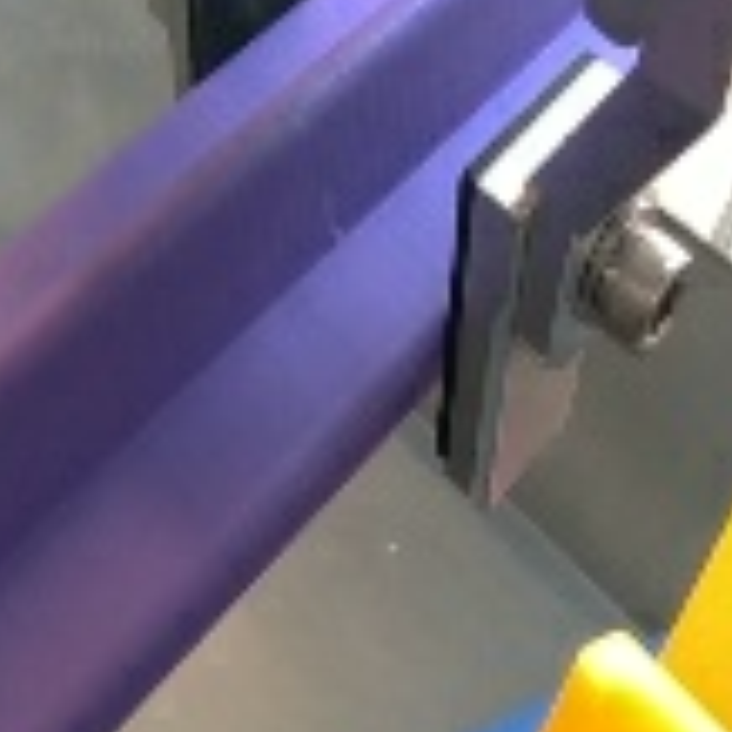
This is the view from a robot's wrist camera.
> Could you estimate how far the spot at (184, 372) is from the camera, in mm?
119
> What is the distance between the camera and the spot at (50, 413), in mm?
106
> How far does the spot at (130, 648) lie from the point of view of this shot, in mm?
102
